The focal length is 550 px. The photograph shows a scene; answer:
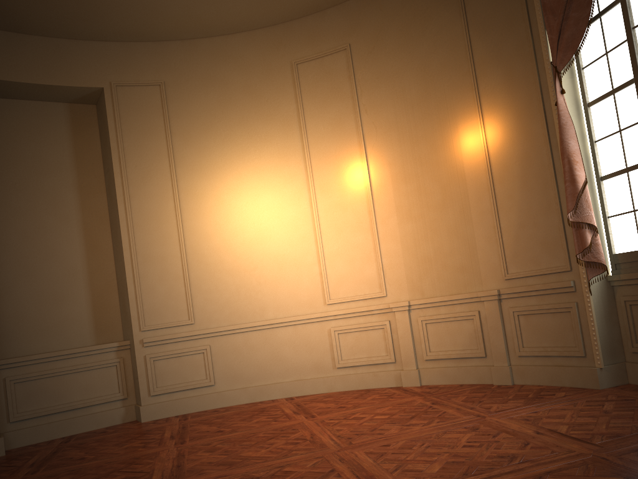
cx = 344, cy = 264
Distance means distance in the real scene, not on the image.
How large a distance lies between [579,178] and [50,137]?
5.63 m

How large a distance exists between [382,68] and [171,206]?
2809 millimetres

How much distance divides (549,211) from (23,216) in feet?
17.9

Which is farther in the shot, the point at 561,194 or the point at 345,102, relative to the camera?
the point at 345,102

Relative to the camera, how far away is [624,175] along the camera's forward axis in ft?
14.1

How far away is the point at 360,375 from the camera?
6034 millimetres

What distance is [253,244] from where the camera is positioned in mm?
6341

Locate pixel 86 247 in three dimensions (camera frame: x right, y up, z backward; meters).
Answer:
(-2.97, 0.20, -6.37)

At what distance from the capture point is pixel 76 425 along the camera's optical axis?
5811mm

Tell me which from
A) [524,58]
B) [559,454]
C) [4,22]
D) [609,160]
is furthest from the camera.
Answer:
[4,22]

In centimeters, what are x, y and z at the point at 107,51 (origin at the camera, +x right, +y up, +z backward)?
(-268, 241, -625)

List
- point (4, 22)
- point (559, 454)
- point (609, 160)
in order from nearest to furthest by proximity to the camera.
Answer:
point (559, 454)
point (609, 160)
point (4, 22)

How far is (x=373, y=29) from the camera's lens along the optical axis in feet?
19.6

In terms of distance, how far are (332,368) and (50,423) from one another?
2.97m

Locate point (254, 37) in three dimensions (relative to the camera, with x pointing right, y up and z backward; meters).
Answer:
(-1.05, 2.65, -6.46)

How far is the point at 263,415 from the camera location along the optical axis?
5.35 meters

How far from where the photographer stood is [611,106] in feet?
14.2

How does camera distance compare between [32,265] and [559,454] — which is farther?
[32,265]

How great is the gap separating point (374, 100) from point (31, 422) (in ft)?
16.0

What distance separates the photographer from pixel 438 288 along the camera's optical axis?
5.64 meters

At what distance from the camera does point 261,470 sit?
3.52 metres

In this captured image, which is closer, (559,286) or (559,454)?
(559,454)

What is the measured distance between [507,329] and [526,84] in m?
2.19
